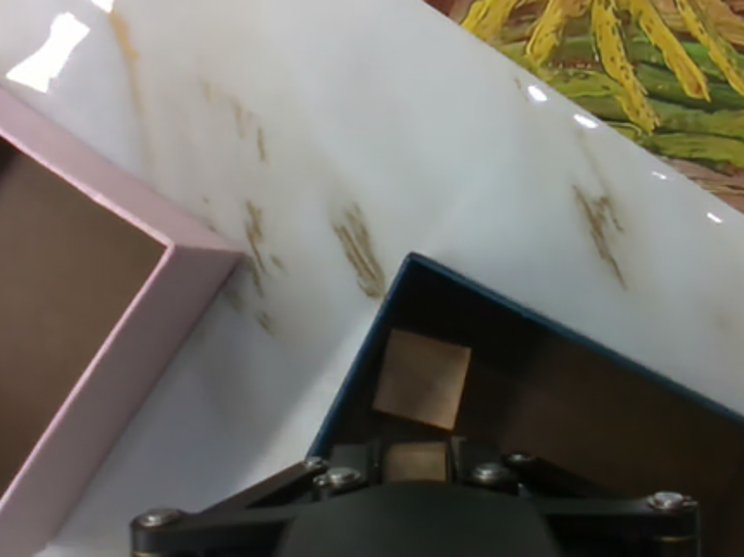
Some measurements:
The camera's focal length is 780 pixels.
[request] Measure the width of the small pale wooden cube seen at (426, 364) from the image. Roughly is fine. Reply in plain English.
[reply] About 0.03 m.
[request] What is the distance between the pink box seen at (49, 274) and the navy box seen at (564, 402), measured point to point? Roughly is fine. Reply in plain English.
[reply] That's roughly 0.21 m.
